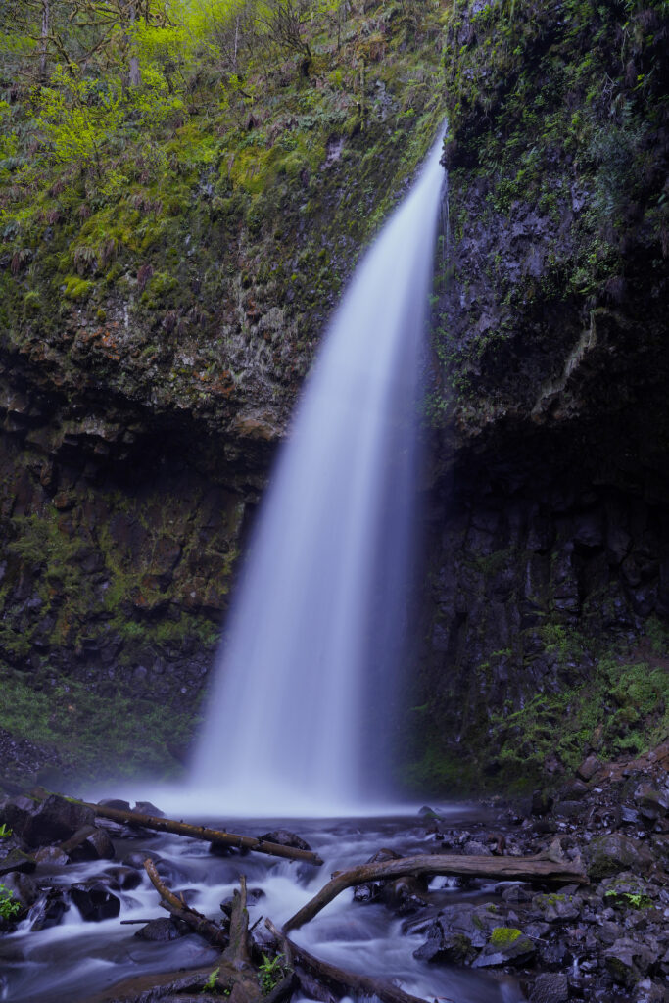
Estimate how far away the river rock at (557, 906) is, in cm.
473.4
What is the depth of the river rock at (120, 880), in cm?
579.3
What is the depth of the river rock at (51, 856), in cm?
614.8
